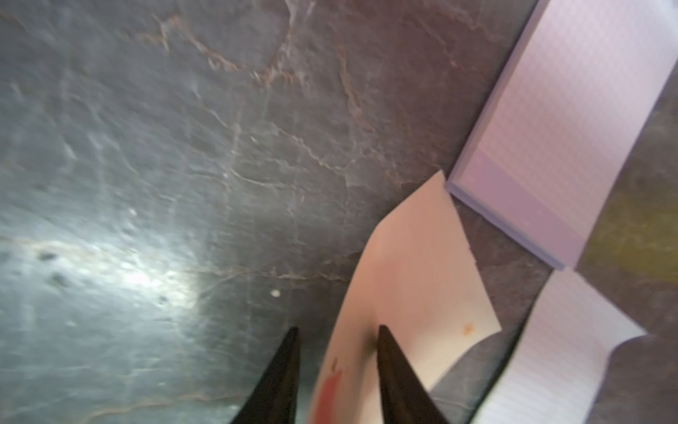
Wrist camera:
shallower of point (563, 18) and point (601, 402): point (563, 18)
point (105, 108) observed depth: 2.7 in
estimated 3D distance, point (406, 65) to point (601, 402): 10.2 in
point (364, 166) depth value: 3.7 in
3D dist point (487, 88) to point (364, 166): 2.7 in
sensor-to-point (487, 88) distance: 4.2 in
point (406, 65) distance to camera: 3.7 in
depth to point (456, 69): 3.9 in
